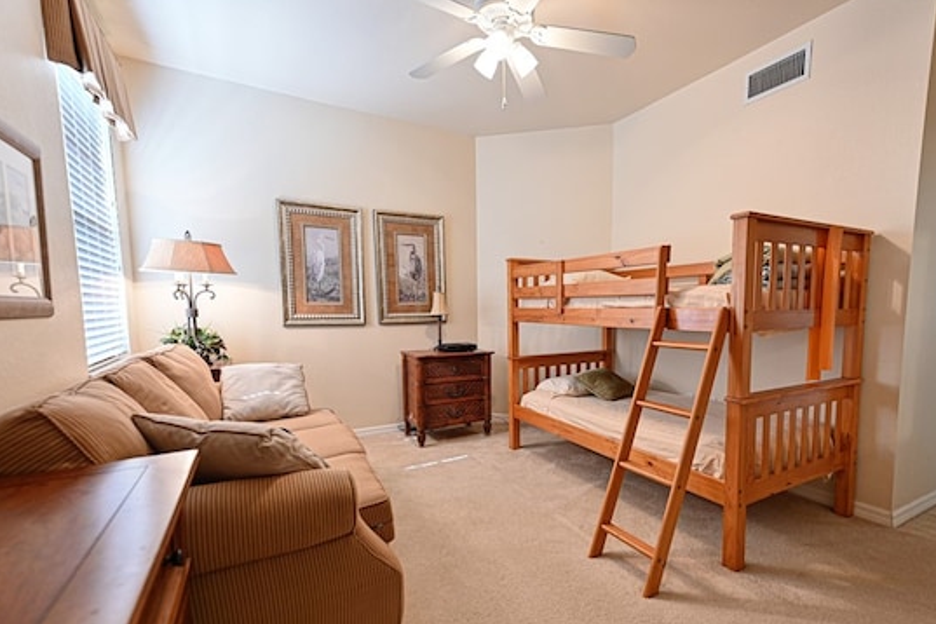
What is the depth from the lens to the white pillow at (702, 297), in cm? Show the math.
Edges: (667, 296), (729, 296)
Physical size parallel to the image plane ≈ 30.9 cm
Apparent size = 729 − 667 = 62 px
Focal length ≈ 460 px
Depth = focal length × physical size ÷ apparent size = 460 × 30.9 ÷ 62 = 229.3 cm
